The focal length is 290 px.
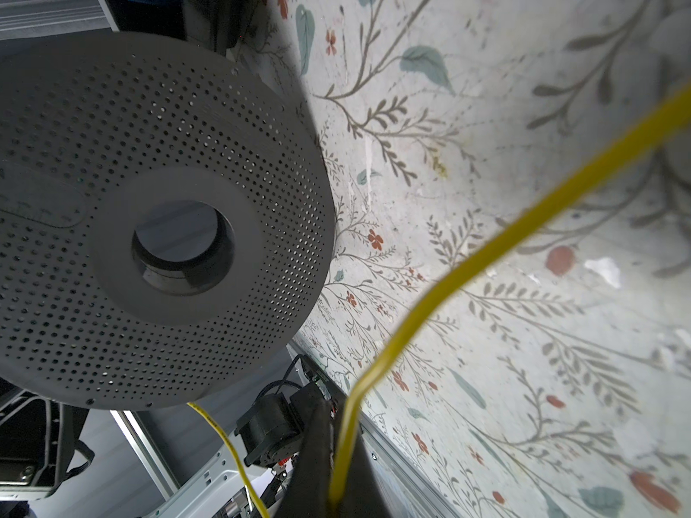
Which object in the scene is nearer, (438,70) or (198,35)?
(438,70)

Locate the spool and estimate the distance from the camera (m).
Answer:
(68,225), 0.132 m

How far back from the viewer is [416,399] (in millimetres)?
232

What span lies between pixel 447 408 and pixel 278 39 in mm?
249

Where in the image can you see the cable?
(472,264)

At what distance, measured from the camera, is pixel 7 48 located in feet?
1.644

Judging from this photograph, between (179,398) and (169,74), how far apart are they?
0.180 m

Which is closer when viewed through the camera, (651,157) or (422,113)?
(651,157)

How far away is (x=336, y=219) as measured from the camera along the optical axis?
21.9 centimetres

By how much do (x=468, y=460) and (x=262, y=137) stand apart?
0.237 m

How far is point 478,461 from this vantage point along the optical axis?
19.0 centimetres

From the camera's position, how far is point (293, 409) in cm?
48.3

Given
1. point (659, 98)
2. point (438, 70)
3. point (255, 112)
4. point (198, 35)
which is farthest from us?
point (198, 35)

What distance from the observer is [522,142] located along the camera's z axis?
90mm

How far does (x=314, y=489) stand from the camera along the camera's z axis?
6.1 centimetres

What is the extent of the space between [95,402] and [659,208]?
0.829ft

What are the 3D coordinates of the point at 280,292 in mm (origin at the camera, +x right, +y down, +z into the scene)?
(-47, 22, 209)

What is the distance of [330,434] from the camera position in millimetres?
79

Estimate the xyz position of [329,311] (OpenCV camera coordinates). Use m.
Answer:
(-0.019, 0.056, 0.329)
